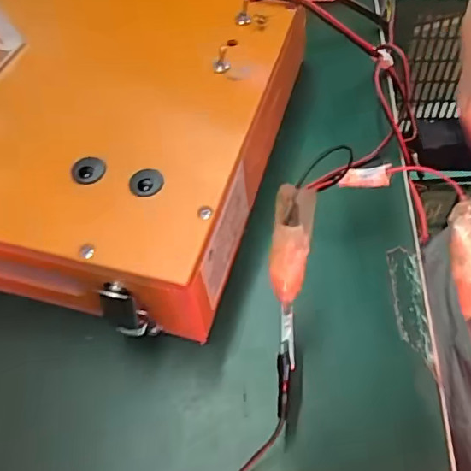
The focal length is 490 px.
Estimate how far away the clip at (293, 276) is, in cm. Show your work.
Edges: (309, 187), (287, 372)
Physical size ≈ 6.9 cm
Apparent size = √((309 − 287)² + (372 − 187)²) = 186 px
Depth = focal length × physical size ÷ apparent size = 490 × 6.9 ÷ 186 = 18.2 cm
